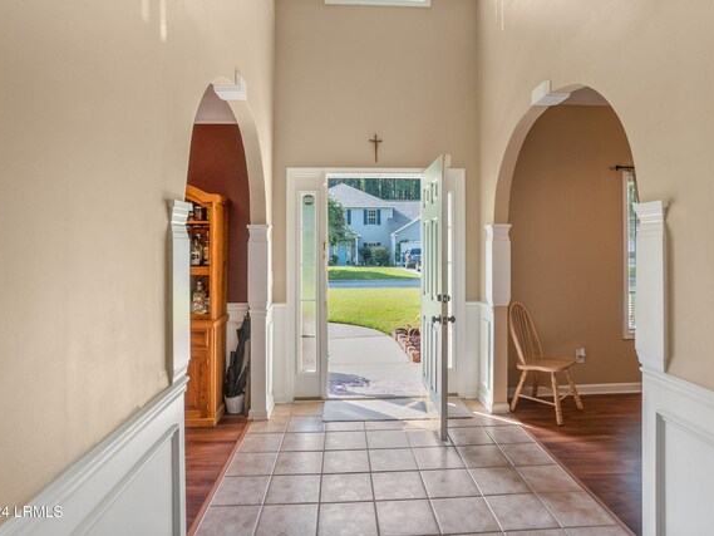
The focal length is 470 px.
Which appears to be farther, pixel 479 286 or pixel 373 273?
pixel 373 273

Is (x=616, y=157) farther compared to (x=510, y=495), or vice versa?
(x=616, y=157)

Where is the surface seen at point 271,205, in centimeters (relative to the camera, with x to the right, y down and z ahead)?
(-78, -58, 433)

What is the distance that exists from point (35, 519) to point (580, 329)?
4.61 m

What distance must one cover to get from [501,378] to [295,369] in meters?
1.89

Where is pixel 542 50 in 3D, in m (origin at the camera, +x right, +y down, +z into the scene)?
(1.20, -1.40, 3.02)

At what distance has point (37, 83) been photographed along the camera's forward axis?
1040 millimetres

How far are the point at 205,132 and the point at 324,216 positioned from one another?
1362 mm

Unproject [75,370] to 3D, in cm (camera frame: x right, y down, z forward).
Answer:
(-71, 26, 121)

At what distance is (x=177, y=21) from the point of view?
6.16 ft

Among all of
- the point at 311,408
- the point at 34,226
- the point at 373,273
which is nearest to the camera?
the point at 34,226

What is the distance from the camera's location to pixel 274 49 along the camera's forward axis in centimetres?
434

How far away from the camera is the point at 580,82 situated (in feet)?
8.29

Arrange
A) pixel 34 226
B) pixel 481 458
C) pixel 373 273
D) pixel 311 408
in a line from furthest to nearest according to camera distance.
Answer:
1. pixel 373 273
2. pixel 311 408
3. pixel 481 458
4. pixel 34 226

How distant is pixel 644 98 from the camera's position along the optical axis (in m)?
1.96

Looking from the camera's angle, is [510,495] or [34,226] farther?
[510,495]

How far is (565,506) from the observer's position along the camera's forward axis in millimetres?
2605

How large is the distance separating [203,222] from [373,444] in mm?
2298

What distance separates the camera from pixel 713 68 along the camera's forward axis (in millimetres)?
1577

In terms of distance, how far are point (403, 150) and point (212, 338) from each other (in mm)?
2426

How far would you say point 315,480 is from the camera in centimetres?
296

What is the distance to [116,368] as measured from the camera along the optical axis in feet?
4.67

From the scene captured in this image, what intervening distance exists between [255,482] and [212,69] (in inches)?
94.4
